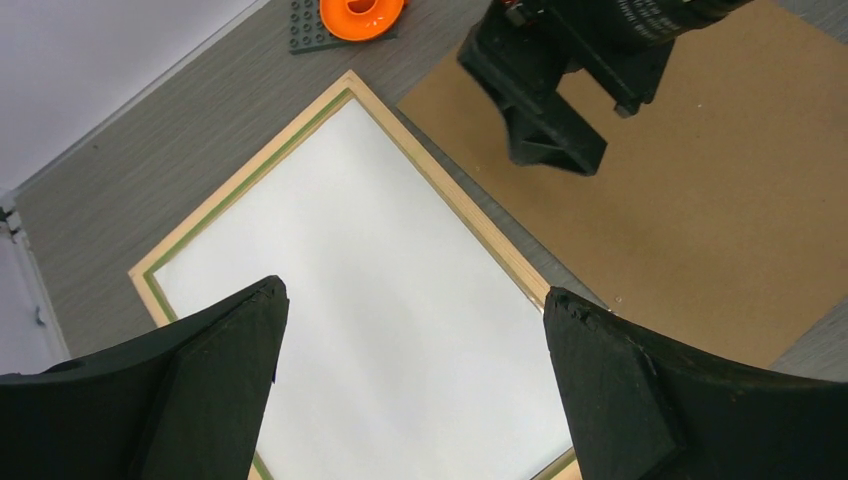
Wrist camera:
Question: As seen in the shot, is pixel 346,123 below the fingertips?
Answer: no

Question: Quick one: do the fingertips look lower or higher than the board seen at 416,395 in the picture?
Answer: higher

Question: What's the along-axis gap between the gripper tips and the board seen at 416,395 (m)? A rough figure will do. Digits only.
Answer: 0.07

